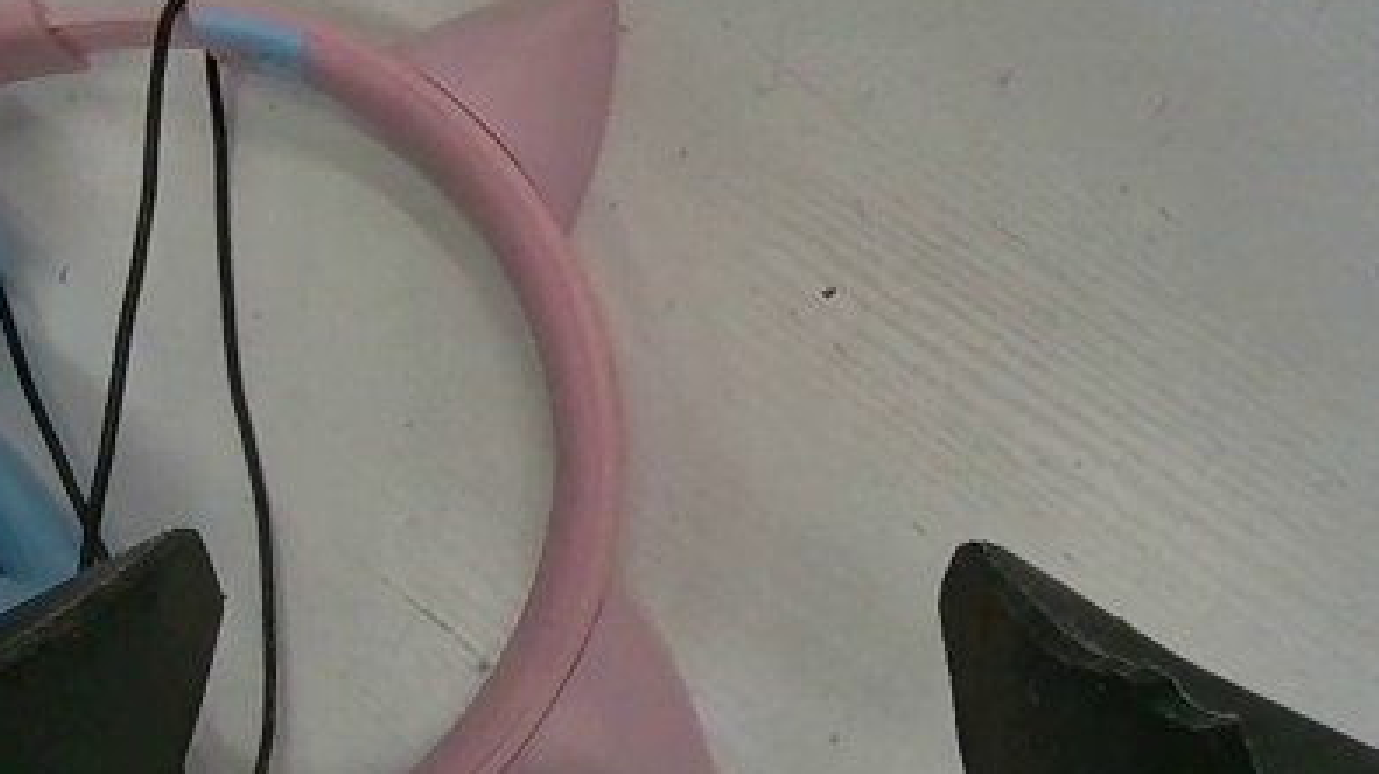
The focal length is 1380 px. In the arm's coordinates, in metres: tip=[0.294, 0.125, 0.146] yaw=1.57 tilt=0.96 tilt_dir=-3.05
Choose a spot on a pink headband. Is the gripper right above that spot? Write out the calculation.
Pink headband: pixel (582, 733)
Spot straight below the gripper: (693, 543)
Gap right in the image ≈ -0.022 m
Gap up in the image ≈ -0.039 m
Image right, in the arm's axes = (cos(yaw), sin(yaw)) = (cos(1.57), sin(1.57)) = (0.001, 1.000)
Image up, in the arm's axes = (-sin(yaw), cos(yaw)) = (-1.000, 0.001)
Move = gap right · image right + gap up · image up = -0.022 · (0.001, 1.000) + (-0.039) · (-1.000, 0.001) = (0.039, -0.022) m
Goal = tip + move = (0.294, 0.125) + (0.039, -0.022) = (0.333, 0.103) m
Distance to move = √(0.039² + (-0.022)²) = 0.045 m
Lined up (within 0.02 m)? 0.045 ≥ 0.02, so no
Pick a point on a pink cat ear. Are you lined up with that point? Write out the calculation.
Pink cat ear: pixel (530, 64)
Spot straight below the gripper: (693, 543)
Gap right in the image ≈ -0.033 m
Gap up in the image ≈ 0.097 m
Image right, in the arm's axes = (cos(yaw), sin(yaw)) = (cos(1.57), sin(1.57)) = (0.001, 1.000)
Image up, in the arm's axes = (-sin(yaw), cos(yaw)) = (-1.000, 0.001)
Move = gap right · image right + gap up · image up = -0.033 · (0.001, 1.000) + 0.097 · (-1.000, 0.001) = (-0.097, -0.033) m
Goal = tip + move = (0.294, 0.125) + (-0.097, -0.033) = (0.197, 0.092) m
Distance to move = √((-0.097)² + (-0.033)²) = 0.102 m
Lined up (within 0.02 m)? 0.102 ≥ 0.02, so no
